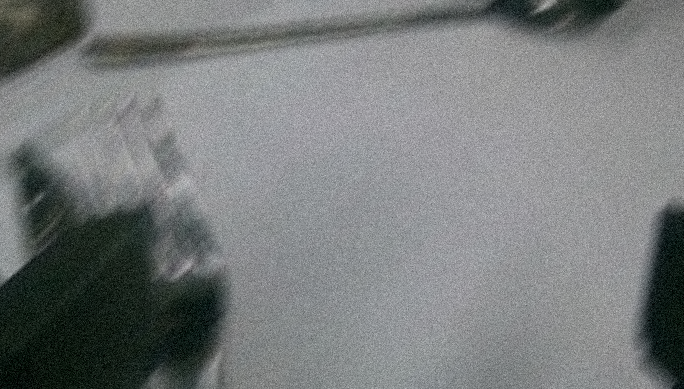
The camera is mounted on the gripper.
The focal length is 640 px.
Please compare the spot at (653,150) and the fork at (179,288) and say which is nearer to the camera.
The fork at (179,288).

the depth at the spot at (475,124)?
Approx. 18.9 centimeters.

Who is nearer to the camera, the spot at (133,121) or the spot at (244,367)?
The spot at (244,367).

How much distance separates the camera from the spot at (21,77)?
Approx. 18.4 centimeters.

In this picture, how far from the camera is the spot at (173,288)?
Approx. 14.5 centimeters.

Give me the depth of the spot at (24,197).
Approx. 15.6 centimeters.

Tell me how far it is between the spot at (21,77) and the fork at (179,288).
Approx. 8.7 centimeters.

